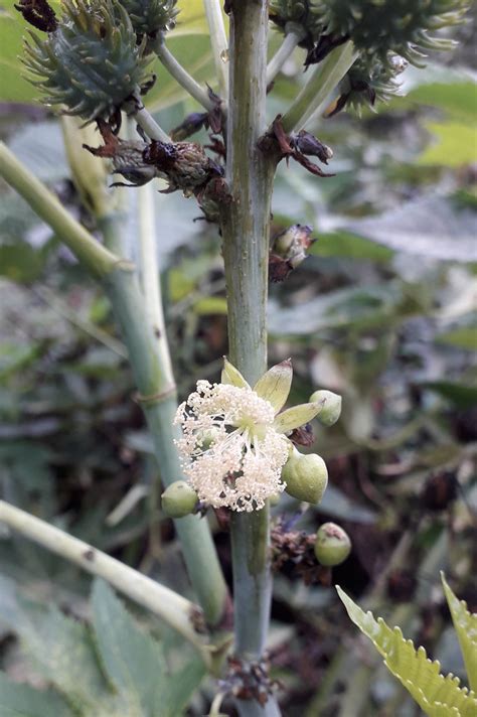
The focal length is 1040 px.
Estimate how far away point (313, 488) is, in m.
0.174
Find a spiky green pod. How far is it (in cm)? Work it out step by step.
Position in the image: (370, 84)
Edge pixels: (332, 113), (407, 62)
Size in pixels = sqrt((407 - 332)^2 + (113 - 62)^2) = 91 px
True size ≈ 1.6 cm
Depth = focal length * true size / size in pixels = 1040 * 1.6 / 91 = 18.3 cm
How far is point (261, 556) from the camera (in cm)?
20.5
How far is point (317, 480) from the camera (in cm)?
17.4
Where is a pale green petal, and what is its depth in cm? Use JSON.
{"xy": [276, 385], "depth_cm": 18.0}
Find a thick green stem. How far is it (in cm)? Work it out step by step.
Position in the image: (319, 86)
Edge pixels: (285, 131), (352, 43)
Size in pixels = sqrt((352 - 285)^2 + (131 - 43)^2) = 111 px
True size ≈ 1.9 cm
Depth = focal length * true size / size in pixels = 1040 * 1.9 / 111 = 17.8 cm
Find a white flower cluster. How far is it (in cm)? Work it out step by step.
Position in the image: (242, 435)
Edge pixels: (203, 499), (286, 361)
Size in pixels = sqrt((286 - 203)^2 + (499 - 361)^2) = 161 px
True size ≈ 2.8 cm
Depth = focal length * true size / size in pixels = 1040 * 2.8 / 161 = 18.1 cm
